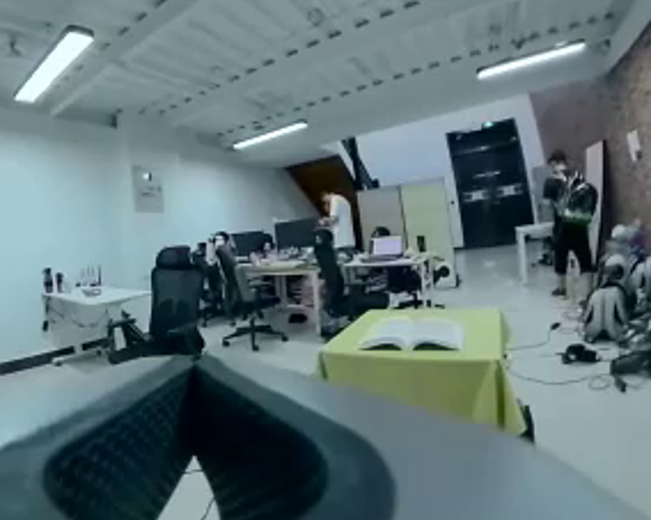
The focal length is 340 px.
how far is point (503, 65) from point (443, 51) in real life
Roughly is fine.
0.7 m.
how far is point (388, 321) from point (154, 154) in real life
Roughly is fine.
3.9 m.
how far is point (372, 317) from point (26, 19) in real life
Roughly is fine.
3.1 m.
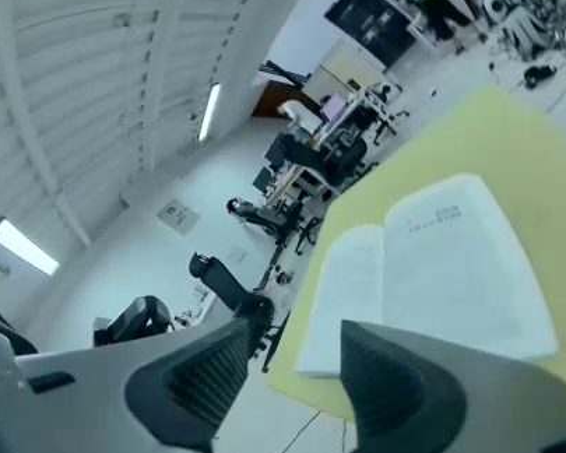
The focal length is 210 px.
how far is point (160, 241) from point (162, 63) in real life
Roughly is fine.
2.6 m.
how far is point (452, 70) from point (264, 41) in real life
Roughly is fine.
3.2 m.
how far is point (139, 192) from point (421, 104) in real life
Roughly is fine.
4.7 m.
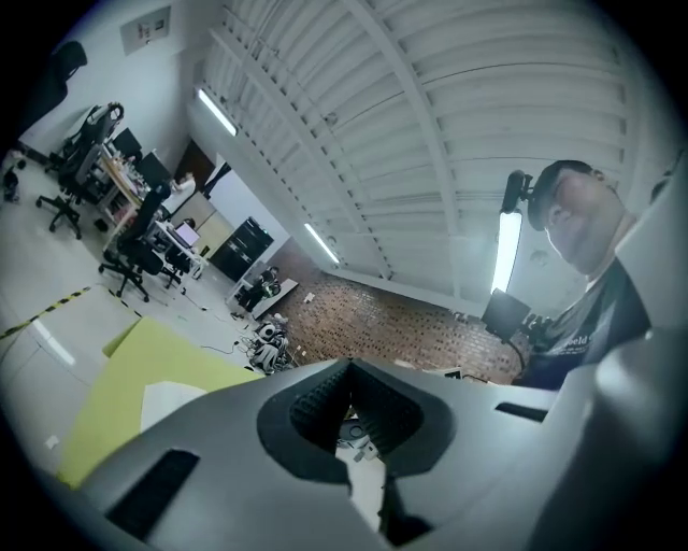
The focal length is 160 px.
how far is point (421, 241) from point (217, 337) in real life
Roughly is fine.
3.5 m.
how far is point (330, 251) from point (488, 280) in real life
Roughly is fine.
3.1 m.
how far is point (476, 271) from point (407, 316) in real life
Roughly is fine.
1.4 m.
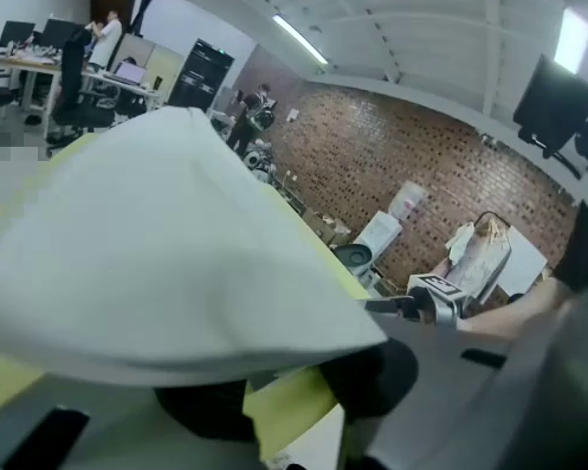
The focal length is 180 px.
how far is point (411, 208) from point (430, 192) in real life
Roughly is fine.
0.4 m.
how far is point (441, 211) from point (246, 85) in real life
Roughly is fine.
7.6 m.
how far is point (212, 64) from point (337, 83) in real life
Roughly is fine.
6.9 m.
